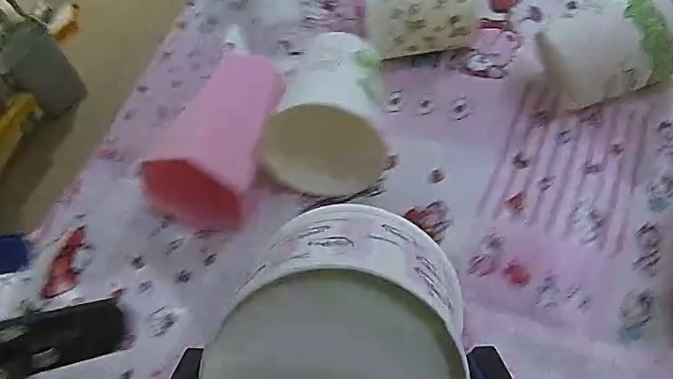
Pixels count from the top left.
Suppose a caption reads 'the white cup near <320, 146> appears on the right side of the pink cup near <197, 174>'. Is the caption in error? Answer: no
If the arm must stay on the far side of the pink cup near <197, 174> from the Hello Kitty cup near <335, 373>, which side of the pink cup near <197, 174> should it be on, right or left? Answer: left
